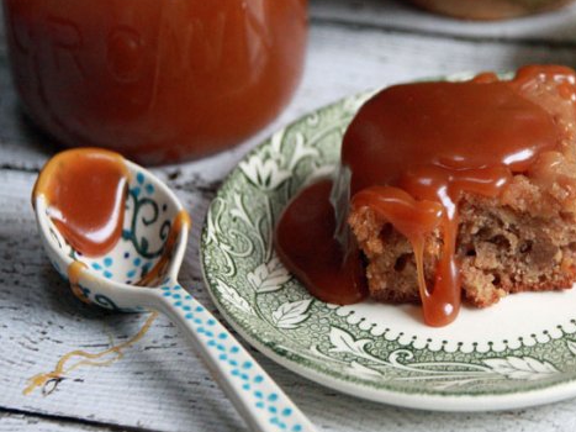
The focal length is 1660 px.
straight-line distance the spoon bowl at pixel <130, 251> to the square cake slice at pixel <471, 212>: 10.7 centimetres
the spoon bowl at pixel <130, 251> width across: 4.5 centimetres
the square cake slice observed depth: 47.7 centimetres
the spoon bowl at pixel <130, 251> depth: 50.7 centimetres
